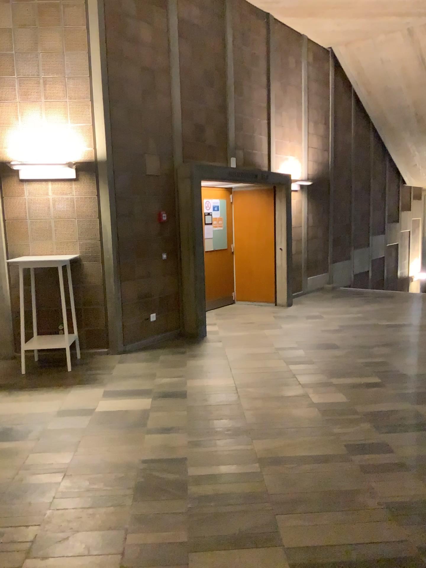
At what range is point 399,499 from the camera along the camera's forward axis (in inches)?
101

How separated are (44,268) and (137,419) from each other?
2147 millimetres

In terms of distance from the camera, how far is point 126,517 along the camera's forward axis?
8.11 ft

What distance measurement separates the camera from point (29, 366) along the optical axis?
4859 mm

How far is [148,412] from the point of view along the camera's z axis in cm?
378

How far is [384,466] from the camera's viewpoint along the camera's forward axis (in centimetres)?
289

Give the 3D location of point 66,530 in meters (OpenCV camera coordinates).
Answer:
(-0.73, 1.27, 2.37)

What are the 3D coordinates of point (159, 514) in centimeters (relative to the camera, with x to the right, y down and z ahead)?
(-28, 125, 249)

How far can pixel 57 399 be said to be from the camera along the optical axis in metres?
4.07

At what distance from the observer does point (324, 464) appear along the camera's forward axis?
9.64 feet

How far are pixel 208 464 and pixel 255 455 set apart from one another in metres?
0.32

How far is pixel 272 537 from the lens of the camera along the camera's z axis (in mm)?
2297

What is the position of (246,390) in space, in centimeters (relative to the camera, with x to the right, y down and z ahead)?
(31, 101, 423)

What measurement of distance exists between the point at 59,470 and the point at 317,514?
5.14 feet

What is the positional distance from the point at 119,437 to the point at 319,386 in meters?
1.87

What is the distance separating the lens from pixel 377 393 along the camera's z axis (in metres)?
4.05
